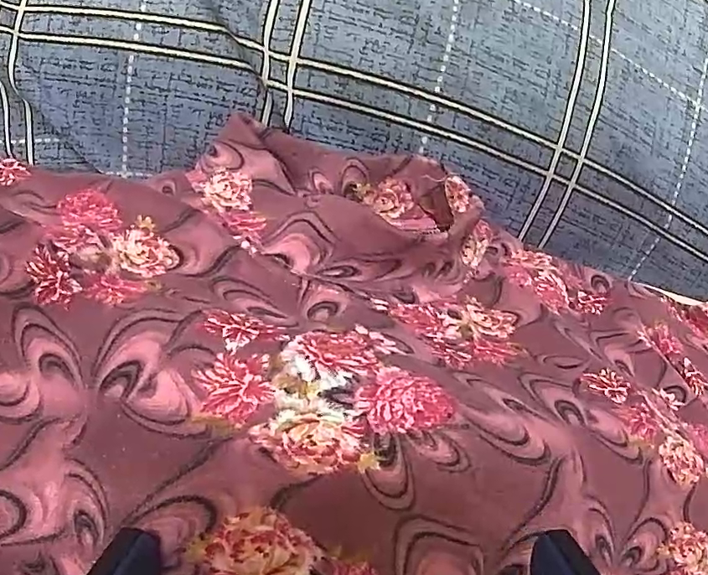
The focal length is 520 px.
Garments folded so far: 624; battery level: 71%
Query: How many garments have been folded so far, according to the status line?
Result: 624 garments
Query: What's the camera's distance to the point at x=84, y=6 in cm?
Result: Approximately 20.2 centimeters.
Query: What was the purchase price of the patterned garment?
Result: The photo cannot show this
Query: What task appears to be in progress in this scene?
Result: Handling or folding a garment
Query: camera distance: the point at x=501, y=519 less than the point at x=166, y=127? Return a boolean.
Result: True
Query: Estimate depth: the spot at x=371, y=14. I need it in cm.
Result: Approximately 21.0 centimeters.
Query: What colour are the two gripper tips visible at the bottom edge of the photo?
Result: The gripper tips are a very dark colour, close to black.
